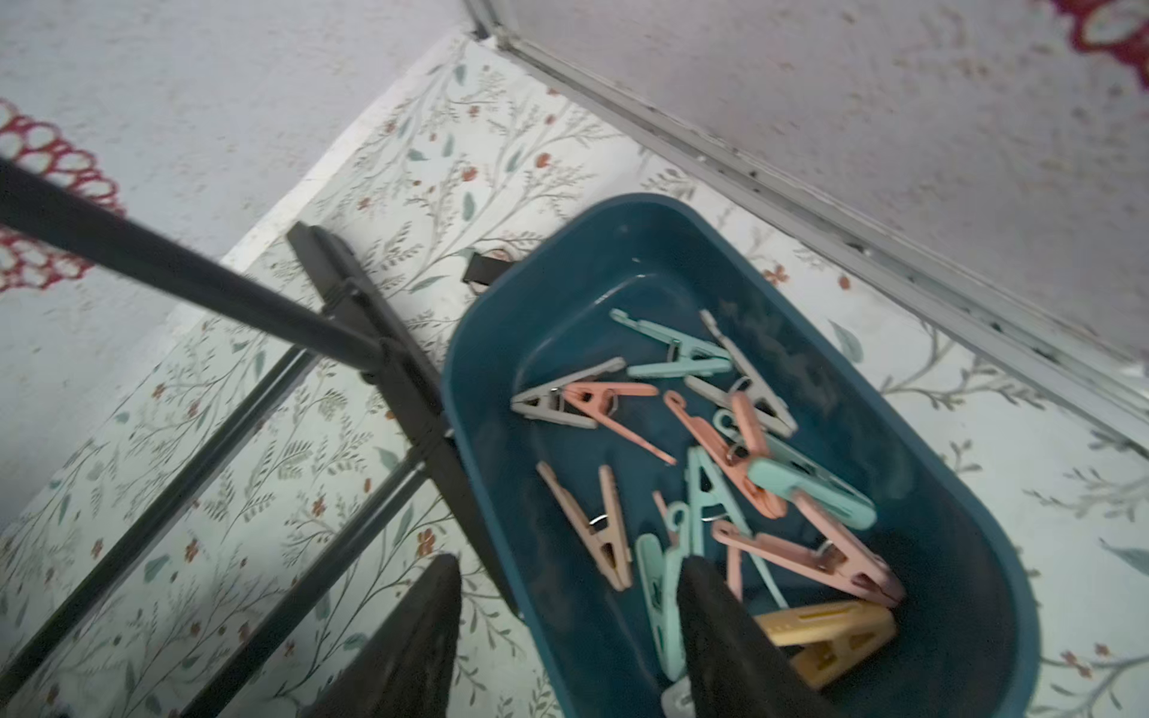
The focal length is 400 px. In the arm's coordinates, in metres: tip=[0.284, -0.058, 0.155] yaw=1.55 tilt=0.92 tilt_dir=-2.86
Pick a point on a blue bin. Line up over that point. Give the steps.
Blue bin: pixel (621, 248)
Where the gripper would land: (665, 554)
Gap right in the image ≈ -0.009 m
Gap up in the image ≈ 0.162 m
Image right, in the arm's axes = (cos(yaw), sin(yaw)) = (cos(1.55), sin(1.55)) = (0.021, 1.000)
Image up, in the arm's axes = (-sin(yaw), cos(yaw)) = (-1.000, 0.021)
Move = gap right · image right + gap up · image up = -0.009 · (0.021, 1.000) + 0.162 · (-1.000, 0.021) = (-0.162, -0.006) m
Goal = tip + move = (0.284, -0.058) + (-0.162, -0.006) = (0.122, -0.064) m
Distance to move = √((-0.162)² + (-0.006)²) = 0.162 m
Lined up to begin with (within 0.02 m)? 0.162 ≥ 0.02, so no
